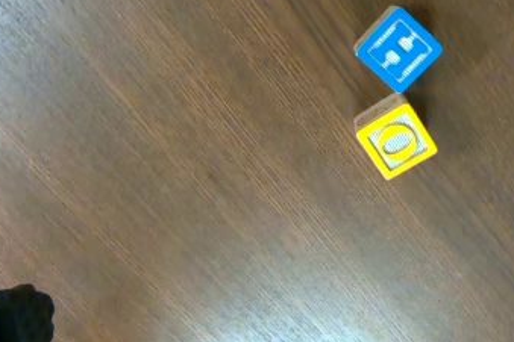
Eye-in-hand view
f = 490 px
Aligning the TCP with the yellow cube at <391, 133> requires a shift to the right.
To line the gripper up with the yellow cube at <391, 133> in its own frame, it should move 4.9 centimetres right and 3.4 centimetres down.
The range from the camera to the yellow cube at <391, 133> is 24.5 centimetres.
